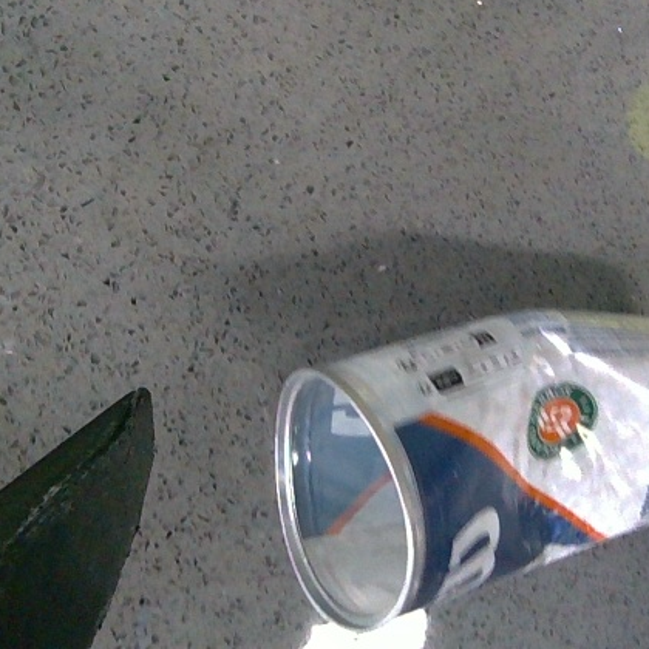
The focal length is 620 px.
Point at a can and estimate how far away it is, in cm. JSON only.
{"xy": [453, 459], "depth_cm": 16.7}
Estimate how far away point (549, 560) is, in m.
0.196
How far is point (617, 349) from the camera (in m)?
0.212
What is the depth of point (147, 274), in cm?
19.9
